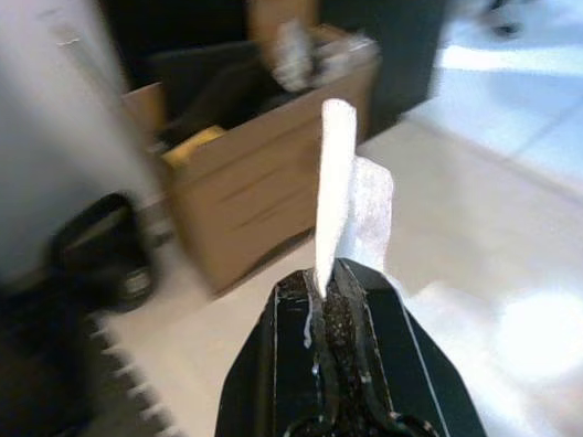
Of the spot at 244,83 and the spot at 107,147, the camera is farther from the spot at 107,147.
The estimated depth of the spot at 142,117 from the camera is 81.9cm.
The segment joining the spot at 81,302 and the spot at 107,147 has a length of 33.2cm.
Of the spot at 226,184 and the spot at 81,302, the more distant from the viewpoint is the spot at 81,302.
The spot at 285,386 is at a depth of 6.2cm.
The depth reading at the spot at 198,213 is 79.9cm.
